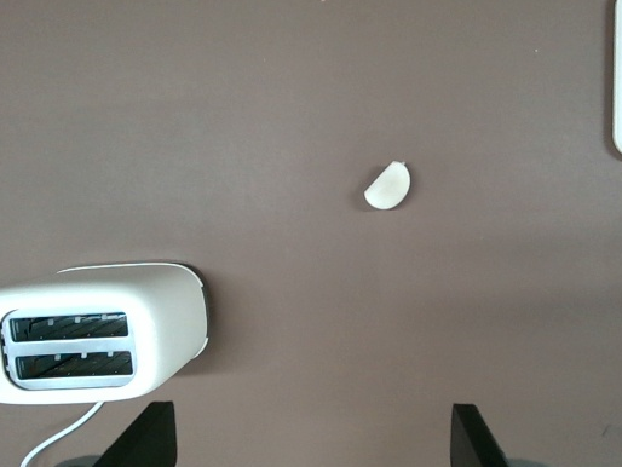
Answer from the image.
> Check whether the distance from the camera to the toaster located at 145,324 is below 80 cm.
yep
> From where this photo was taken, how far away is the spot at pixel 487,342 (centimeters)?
61.0 cm, roughly.
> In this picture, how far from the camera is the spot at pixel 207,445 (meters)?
0.662 m, roughly.
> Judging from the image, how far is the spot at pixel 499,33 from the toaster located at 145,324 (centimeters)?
My estimate is 54.4 cm.
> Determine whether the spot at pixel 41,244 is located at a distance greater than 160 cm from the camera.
nope
